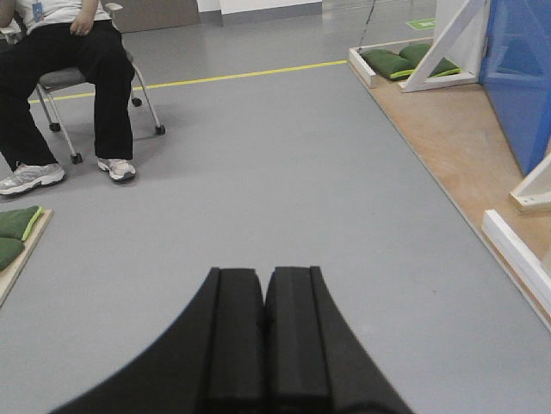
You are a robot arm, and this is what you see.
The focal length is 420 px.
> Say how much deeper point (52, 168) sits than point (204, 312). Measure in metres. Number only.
1.84
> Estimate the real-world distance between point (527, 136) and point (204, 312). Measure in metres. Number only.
1.74
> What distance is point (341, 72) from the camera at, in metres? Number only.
2.73
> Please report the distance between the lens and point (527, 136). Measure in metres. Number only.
1.55
